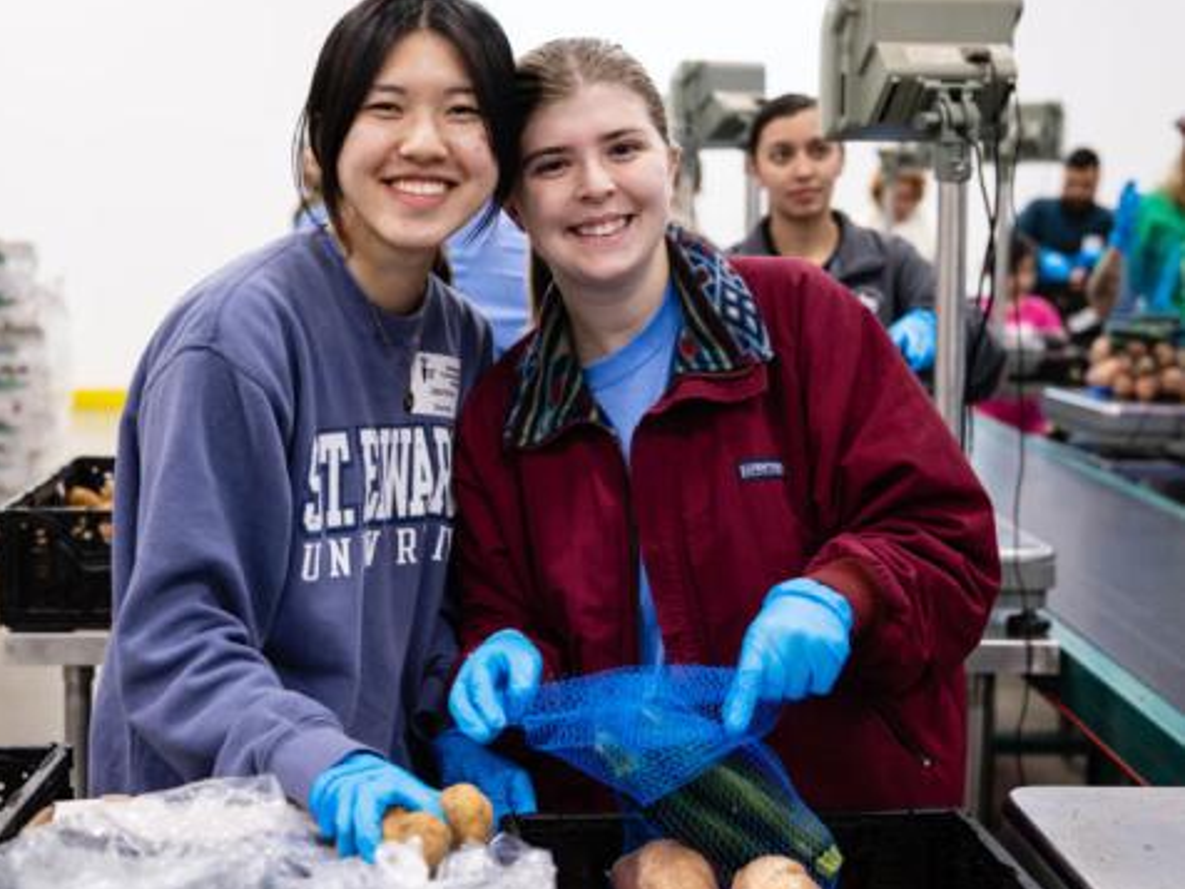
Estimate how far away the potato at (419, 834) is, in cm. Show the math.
Endpoints: (387, 814), (448, 854)
Real size ≈ 5.2 cm
Apparent size = √((448 − 387)² + (854 − 814)²) = 73 px
Focal length ≈ 1570 px
Depth = focal length × real size / apparent size = 1570 × 5.2 / 73 = 111.8 cm
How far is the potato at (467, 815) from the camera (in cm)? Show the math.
Endpoints: (465, 783), (465, 846)
Real size ≈ 4.7 cm
Apparent size = 846 − 783 = 63 px
Depth = focal length × real size / apparent size = 1570 × 4.7 / 63 = 117.1 cm
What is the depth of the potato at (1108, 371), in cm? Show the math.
Endpoints: (1086, 382), (1129, 361)
Real size ≈ 14.9 cm
Apparent size = √((1129 − 1086)² + (382 − 361)²) = 48 px
Depth = focal length × real size / apparent size = 1570 × 14.9 / 48 = 487.4 cm
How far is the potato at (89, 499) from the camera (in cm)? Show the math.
Endpoints: (66, 495), (112, 502)
Real size ≈ 8.4 cm
Apparent size = √((112 − 66)² + (502 − 495)²) = 47 px
Depth = focal length × real size / apparent size = 1570 × 8.4 / 47 = 280.6 cm
